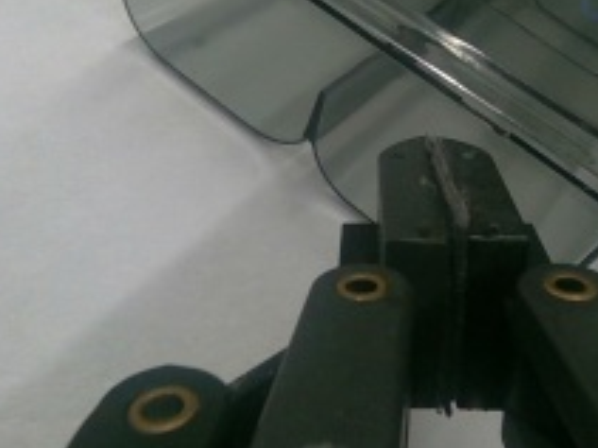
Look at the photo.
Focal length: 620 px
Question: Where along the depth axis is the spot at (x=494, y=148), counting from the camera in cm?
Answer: 9.6cm

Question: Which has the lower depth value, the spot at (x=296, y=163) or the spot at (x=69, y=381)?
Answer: the spot at (x=69, y=381)

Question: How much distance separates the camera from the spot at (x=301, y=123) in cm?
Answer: 13.9cm

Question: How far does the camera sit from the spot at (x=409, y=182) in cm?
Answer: 9.3cm

